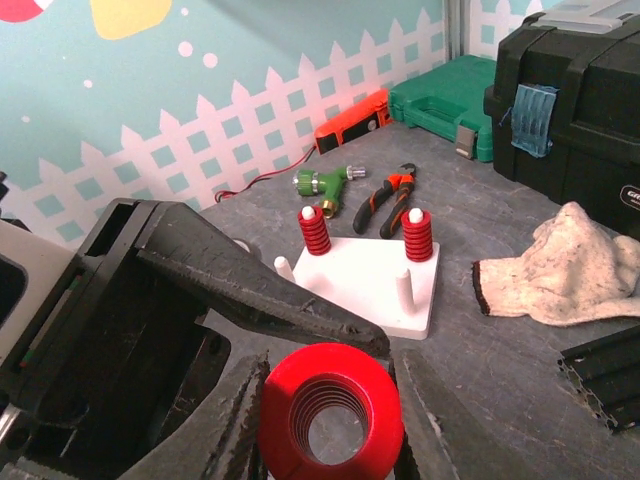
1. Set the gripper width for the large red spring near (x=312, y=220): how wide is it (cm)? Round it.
3 centimetres
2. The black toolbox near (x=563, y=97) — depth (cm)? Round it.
37 centimetres
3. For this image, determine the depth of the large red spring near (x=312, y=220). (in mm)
433 millimetres
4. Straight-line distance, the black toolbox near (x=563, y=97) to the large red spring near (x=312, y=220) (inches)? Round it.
11 inches
